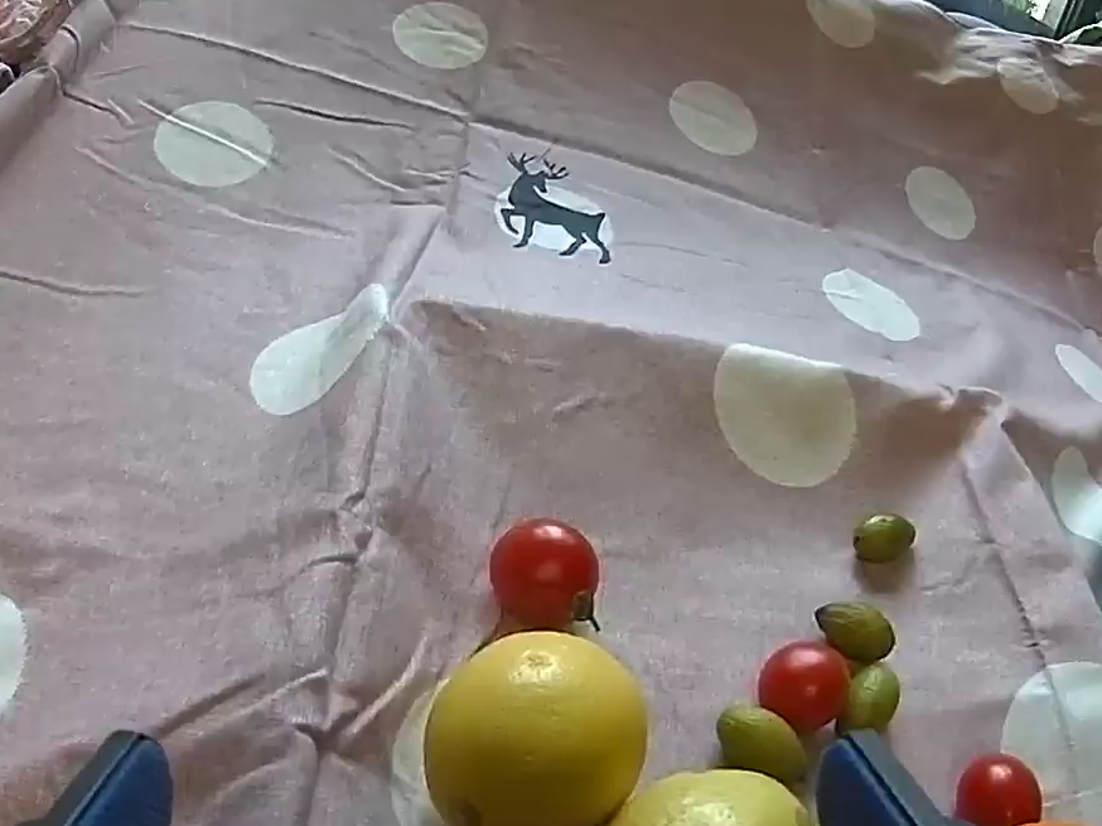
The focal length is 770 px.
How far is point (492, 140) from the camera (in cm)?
43.6
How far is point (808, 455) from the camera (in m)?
0.296
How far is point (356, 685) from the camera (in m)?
0.186
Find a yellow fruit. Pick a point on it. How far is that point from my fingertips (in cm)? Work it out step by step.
Where the fingertips would meet: pixel (501, 720), depth ≈ 13.1 cm
Yellow fruit: pixel (539, 732), depth ≈ 15.9 cm
Forward = object depth - fingertip depth = 15.9 - 13.1 = 2.8 cm
Right of the fingertips ≈ 0.8 cm
Down from the fingertips ≈ 1.0 cm
Distance = √(forward² + right² + down²) = √(2.8² + 0.8² + 1.0²) = 3.1 cm
